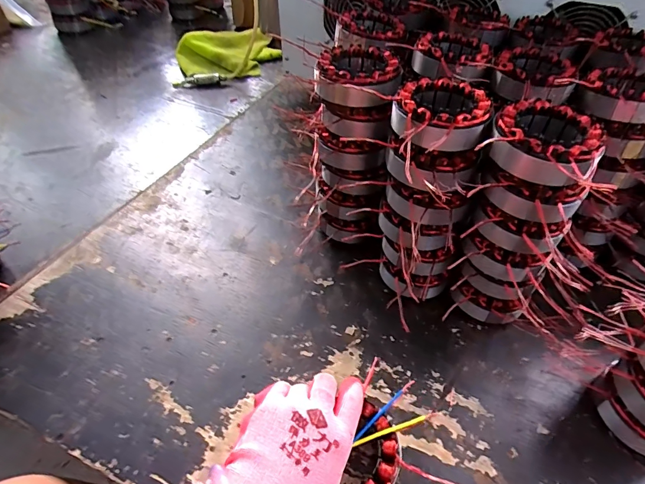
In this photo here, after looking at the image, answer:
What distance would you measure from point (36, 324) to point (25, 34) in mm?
849

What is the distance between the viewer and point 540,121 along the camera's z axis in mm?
335

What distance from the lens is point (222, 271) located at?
1.598 ft

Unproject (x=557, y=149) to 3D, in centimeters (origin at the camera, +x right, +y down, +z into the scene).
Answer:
(17.9, -7.0, 28.5)

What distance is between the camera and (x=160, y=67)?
856mm

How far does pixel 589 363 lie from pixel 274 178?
1.535ft

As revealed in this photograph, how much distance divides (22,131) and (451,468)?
2.704ft

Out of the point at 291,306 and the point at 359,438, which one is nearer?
the point at 359,438

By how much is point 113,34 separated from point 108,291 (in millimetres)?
818

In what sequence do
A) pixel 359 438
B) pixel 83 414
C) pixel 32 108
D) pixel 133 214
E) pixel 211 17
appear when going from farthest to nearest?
1. pixel 211 17
2. pixel 32 108
3. pixel 133 214
4. pixel 83 414
5. pixel 359 438

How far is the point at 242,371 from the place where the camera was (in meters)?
0.396

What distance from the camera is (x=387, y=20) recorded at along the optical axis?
1.601ft

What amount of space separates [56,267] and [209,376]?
0.239 metres

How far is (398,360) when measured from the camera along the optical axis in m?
0.408

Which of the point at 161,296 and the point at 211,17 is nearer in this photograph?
the point at 161,296

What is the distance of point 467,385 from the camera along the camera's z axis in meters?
0.392

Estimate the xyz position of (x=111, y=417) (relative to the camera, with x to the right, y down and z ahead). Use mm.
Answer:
(-188, 157, 359)

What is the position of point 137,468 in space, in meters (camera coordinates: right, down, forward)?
(-0.154, 0.190, 0.335)

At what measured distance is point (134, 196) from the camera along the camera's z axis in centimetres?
55.3

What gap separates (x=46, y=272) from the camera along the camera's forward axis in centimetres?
46.7

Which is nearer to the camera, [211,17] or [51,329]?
[51,329]

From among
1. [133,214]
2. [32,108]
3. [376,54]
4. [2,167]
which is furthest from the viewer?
[32,108]

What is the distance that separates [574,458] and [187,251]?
1.541 ft
